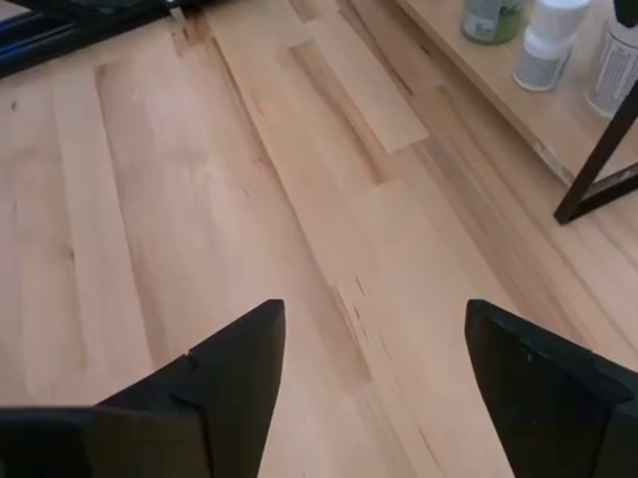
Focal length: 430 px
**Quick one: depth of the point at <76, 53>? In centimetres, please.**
Somewhere near 50.3 cm.

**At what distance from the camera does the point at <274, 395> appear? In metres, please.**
I'd estimate 0.095 m.

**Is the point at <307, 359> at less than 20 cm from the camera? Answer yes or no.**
no

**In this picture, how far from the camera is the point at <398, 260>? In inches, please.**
12.7 in.

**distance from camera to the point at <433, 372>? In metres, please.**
Close to 0.280 m.

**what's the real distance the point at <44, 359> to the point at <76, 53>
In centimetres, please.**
That's roughly 35.6 cm.

